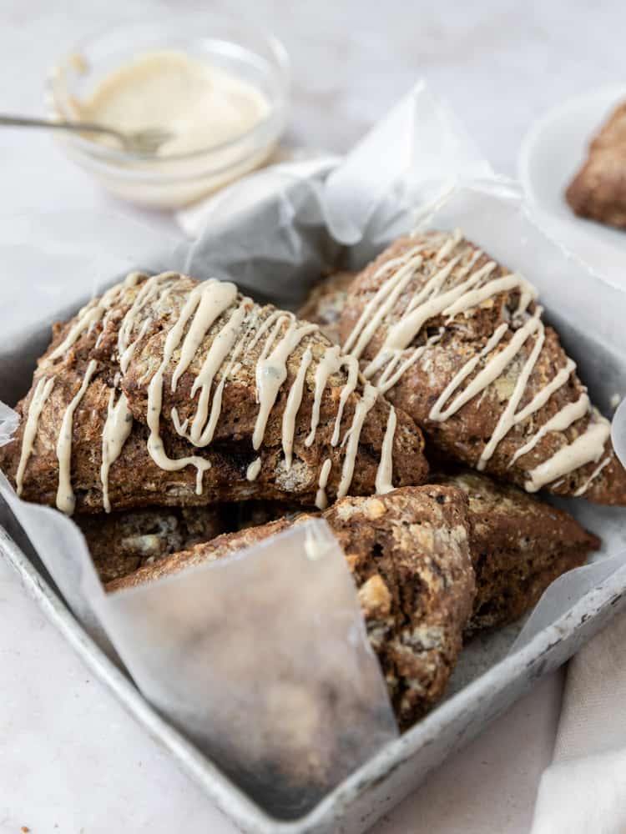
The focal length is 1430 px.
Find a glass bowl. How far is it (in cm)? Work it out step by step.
Position in the image: (184, 167)
Opposite edges: (59, 132), (288, 80)
Apparent size = sqrt((288 - 59)^2 + (132 - 80)^2) = 235 px
Real size: about 11.3 cm
Distance from the camera = focal length * real size / apparent size = 1430 * 11.3 / 235 = 68.8 cm
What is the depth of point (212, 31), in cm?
72.6
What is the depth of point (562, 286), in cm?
51.4
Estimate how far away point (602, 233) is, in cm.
64.0
